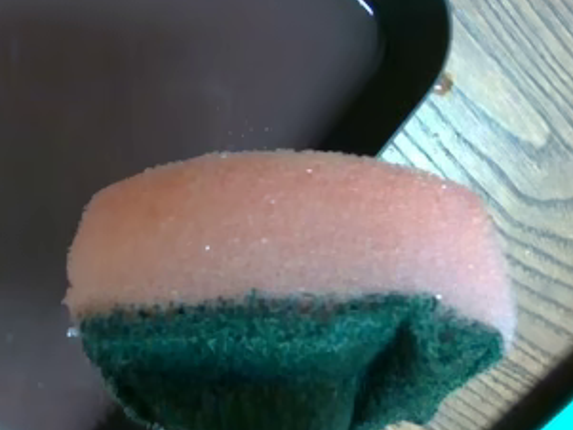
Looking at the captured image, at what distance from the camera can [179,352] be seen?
0.214 feet

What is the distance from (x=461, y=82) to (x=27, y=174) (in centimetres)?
15.7

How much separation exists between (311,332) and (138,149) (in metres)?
0.16

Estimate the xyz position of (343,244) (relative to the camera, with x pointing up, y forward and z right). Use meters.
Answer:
(-0.003, 0.071, 0.006)

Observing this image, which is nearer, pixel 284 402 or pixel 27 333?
pixel 284 402

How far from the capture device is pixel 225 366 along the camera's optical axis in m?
0.07

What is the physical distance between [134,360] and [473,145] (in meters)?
0.20

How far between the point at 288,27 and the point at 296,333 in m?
0.17

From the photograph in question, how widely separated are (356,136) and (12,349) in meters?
0.14

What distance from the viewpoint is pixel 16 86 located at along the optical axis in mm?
200

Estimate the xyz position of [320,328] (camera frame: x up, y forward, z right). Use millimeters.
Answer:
(-12, 65, 4)

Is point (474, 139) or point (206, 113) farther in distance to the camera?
point (474, 139)

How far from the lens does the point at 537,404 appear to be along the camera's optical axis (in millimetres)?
274

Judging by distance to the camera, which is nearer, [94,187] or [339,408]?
[339,408]

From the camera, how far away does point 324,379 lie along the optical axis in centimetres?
6.6

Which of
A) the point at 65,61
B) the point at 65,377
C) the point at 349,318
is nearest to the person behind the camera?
the point at 349,318

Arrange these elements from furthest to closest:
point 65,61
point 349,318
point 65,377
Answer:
1. point 65,377
2. point 65,61
3. point 349,318

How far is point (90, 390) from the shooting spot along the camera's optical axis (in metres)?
0.23

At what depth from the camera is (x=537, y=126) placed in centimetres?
24.3

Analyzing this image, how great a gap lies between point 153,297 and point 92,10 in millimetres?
160

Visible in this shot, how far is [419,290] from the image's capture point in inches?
2.67

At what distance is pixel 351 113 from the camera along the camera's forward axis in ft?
0.72

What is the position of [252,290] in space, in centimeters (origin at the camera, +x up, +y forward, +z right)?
(-0.8, 6.5, -0.4)
